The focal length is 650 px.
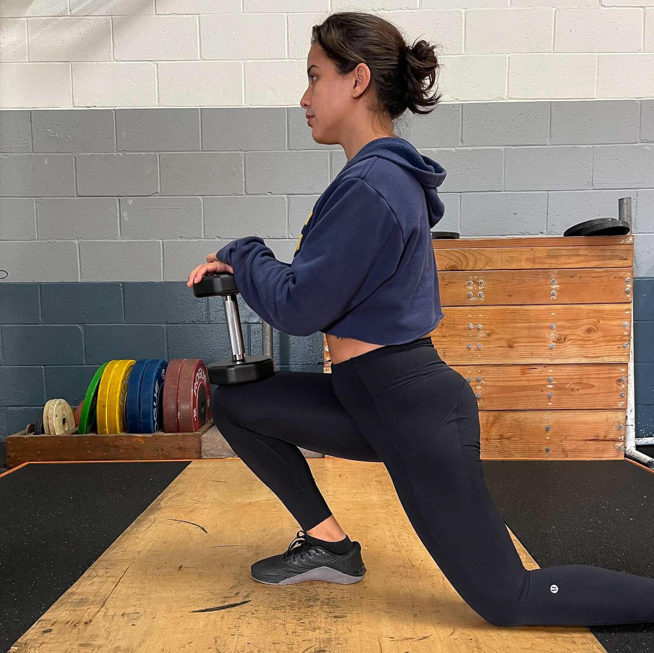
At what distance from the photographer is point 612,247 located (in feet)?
10.1

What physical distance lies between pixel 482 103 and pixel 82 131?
7.31 ft

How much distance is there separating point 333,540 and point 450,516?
0.43 meters

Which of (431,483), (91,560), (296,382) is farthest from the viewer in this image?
(91,560)

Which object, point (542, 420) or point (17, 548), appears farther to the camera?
point (542, 420)

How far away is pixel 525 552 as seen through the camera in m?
1.91

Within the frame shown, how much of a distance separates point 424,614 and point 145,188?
287cm

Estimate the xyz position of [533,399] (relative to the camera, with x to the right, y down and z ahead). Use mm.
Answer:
(990, 351, 3100)

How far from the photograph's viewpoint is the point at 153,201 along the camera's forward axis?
3648 millimetres

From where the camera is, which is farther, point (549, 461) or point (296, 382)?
point (549, 461)

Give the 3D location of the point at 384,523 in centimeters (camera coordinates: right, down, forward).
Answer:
(19, 66, 217)

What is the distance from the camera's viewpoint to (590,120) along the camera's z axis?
3.53 metres

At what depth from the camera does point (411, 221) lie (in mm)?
1346

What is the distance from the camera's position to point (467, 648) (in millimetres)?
1350

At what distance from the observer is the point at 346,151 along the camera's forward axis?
1558 millimetres

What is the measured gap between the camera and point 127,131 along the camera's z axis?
143 inches

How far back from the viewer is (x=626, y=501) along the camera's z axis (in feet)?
8.11

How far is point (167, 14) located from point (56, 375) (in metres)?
2.11

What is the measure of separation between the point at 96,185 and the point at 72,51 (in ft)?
2.43

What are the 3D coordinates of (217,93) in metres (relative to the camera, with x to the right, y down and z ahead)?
(-0.61, -1.29, 3.60)

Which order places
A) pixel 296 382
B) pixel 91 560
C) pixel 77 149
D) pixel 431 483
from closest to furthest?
pixel 431 483 → pixel 296 382 → pixel 91 560 → pixel 77 149

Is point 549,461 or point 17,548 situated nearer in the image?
point 17,548

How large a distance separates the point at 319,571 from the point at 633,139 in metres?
3.01
